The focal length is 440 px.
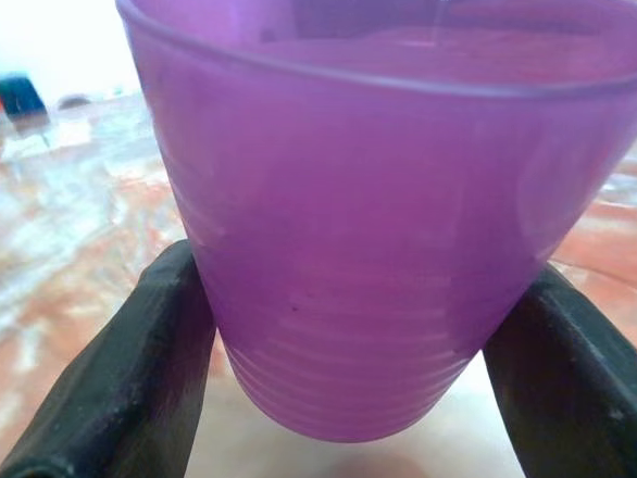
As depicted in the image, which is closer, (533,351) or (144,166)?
(533,351)

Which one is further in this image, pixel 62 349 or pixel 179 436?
pixel 62 349

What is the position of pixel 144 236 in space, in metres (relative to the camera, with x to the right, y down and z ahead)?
(-0.108, -0.002, 0.270)

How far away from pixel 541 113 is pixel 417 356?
0.040 metres

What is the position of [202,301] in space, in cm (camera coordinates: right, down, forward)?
(-2.0, 1.1, 7.7)

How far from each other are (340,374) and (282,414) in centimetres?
2.8

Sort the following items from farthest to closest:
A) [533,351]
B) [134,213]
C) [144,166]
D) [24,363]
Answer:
[144,166] > [134,213] > [24,363] > [533,351]

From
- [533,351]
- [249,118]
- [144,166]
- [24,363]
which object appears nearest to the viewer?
[249,118]

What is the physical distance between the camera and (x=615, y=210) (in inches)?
8.75

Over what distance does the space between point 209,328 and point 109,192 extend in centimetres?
30.4

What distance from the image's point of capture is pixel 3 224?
0.319m

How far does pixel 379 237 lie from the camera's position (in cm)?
5.1

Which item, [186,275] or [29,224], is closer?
[186,275]

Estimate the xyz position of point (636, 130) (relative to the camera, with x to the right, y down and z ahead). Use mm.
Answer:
(39, -13, 54)

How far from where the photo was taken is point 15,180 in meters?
0.405

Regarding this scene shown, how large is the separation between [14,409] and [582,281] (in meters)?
0.229

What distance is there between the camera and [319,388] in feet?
0.245

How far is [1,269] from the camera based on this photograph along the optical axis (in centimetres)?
26.0

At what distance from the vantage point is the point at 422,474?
0.119 meters

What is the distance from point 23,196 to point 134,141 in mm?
126

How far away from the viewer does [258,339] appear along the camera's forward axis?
0.233 ft

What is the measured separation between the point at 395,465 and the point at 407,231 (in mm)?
97

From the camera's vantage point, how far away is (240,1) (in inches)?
2.89
